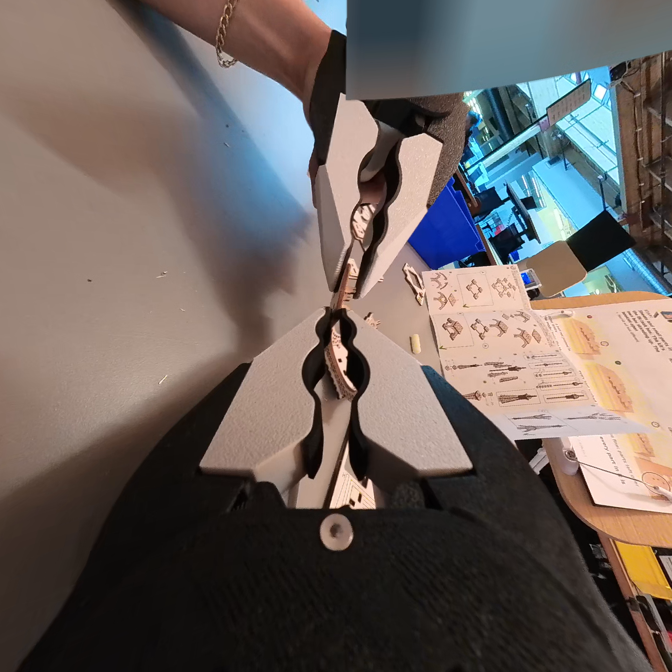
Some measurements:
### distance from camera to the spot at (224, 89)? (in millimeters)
259

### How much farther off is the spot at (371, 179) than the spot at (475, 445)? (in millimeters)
139

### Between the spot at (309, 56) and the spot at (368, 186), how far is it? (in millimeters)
97

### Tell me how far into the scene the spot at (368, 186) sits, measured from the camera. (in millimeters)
211

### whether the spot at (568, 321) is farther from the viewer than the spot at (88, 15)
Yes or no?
Yes.

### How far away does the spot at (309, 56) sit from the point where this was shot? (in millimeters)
201

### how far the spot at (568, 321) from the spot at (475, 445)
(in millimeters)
503

